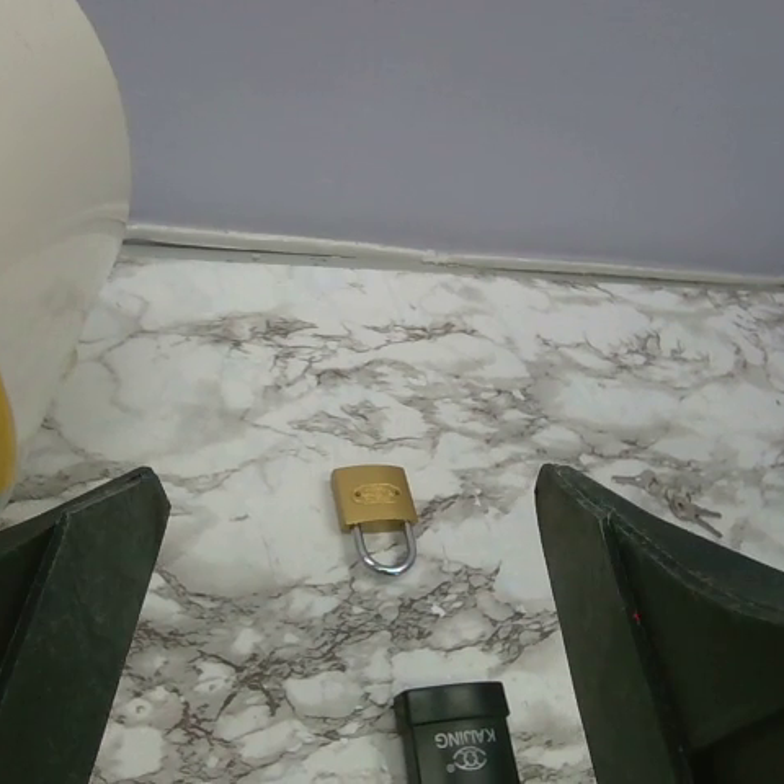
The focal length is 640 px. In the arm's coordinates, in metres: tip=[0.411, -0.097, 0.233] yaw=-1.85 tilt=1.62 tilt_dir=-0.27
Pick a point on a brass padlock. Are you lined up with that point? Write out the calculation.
Brass padlock: at (371, 494)
Going straight down, the gripper lands at: (232, 740)
Error right in the image: about 0.063 m
Error up in the image: about 0.139 m
Image right, in the arm's axes = (cos(yaw), sin(yaw)) = (cos(-1.85), sin(-1.85)) = (-0.276, -0.961)
Image up, in the arm's axes = (-sin(yaw), cos(yaw)) = (0.961, -0.276)
Move = error right * image right + error up * image up = 0.063 * (-0.276, -0.961) + 0.139 * (0.961, -0.276) = (0.116, -0.099) m
New position = tip + move = (0.411, -0.097) + (0.116, -0.099) = (0.527, -0.196) m
Length of the move = sqrt(0.116^2 + (-0.099)^2) = 0.153 m
Lined up (within 0.02 m)? 0.153 >= 0.02, so no
